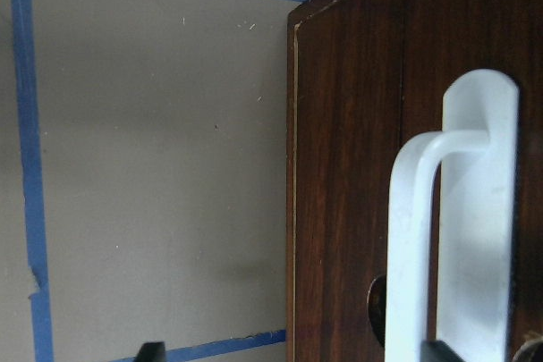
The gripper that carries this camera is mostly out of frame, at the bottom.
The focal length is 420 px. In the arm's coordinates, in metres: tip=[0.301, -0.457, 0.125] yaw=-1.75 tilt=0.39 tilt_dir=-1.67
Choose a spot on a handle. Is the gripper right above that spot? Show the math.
Handle: at (480, 102)
Going straight down, the gripper lands at: (205, 270)
Offset right in the picture ≈ 0.059 m
Offset up in the picture ≈ 0.090 m
Picture right, in the arm's axes = (cos(yaw), sin(yaw)) = (cos(-1.75), sin(-1.75)) = (-0.178, -0.984)
Picture up, in the arm's axes = (-sin(yaw), cos(yaw)) = (0.984, -0.178)
Move = offset right × picture right + offset up × picture up = 0.059 × (-0.178, -0.984) + 0.090 × (0.984, -0.178) = (0.078, -0.074) m
New position = tip + move = (0.301, -0.457) + (0.078, -0.074) = (0.379, -0.531) m
Distance to move = √(0.078² + (-0.074)²) = 0.108 m
Lined up (within 0.02 m)? 0.108 ≥ 0.02, so no
